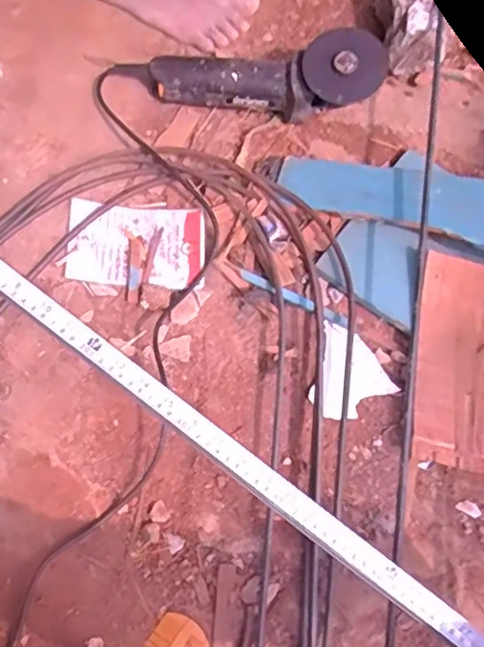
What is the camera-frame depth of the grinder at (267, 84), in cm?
75.7
